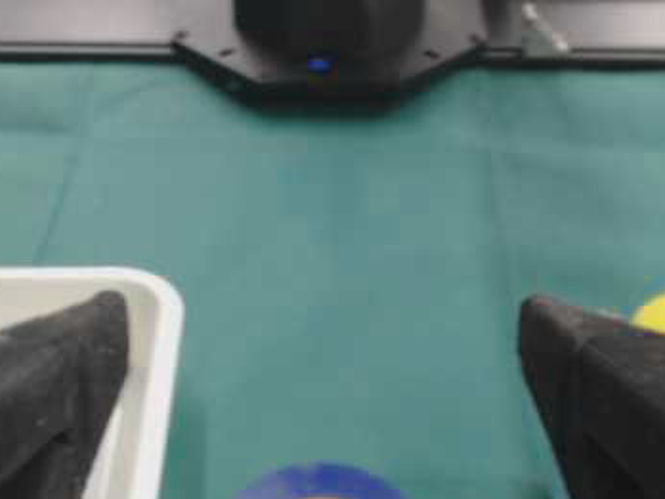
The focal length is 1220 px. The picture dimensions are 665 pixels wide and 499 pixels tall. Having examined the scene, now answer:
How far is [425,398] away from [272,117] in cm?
25.7

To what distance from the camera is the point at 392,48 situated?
2.531 feet

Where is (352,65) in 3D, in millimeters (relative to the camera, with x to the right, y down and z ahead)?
(12, -114, 754)

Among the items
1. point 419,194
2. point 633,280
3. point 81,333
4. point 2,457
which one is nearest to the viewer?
point 2,457

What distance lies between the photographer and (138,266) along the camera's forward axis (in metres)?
0.620

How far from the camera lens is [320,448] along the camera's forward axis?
1.704 ft

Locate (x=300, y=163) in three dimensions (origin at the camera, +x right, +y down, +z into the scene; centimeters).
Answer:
(-1.8, -5.0, 70.1)

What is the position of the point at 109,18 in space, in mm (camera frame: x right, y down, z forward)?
(-157, -163, 856)

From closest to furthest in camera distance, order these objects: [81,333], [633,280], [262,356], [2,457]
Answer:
[2,457] → [81,333] → [262,356] → [633,280]

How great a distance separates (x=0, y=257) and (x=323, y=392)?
7.64 inches

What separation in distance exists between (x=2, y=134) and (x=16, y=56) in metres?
0.087

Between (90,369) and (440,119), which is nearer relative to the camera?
(90,369)

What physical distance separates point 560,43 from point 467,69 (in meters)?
0.063

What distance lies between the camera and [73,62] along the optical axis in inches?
31.00

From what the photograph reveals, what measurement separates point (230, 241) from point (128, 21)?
0.908ft

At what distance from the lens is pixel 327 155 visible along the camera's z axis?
0.708m

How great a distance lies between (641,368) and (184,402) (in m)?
0.428

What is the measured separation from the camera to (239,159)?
704 mm

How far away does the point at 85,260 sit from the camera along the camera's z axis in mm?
624

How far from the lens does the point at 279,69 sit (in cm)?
74.7

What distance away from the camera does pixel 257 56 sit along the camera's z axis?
2.493 feet

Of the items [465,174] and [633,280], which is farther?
[465,174]
